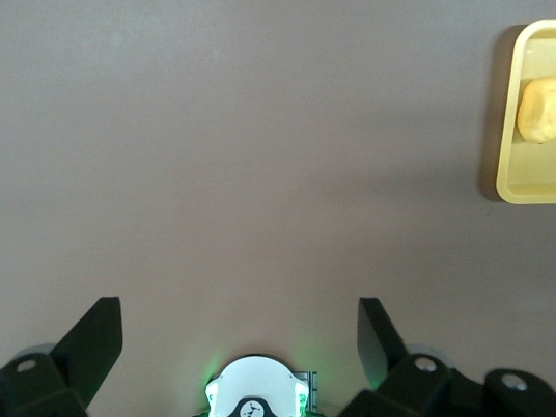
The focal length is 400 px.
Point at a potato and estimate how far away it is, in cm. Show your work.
Pixel: (547, 103)
Edge pixels: (538, 142), (553, 76)
Span in the image = √((553 − 538)² + (142 − 76)²) = 68 px
Actual span ≈ 9.2 cm
Depth = focal length × actual span / span in the image = 400 × 9.2 / 68 = 54.1 cm
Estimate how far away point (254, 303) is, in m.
0.684
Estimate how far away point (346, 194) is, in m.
0.629
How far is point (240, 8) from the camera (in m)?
0.568
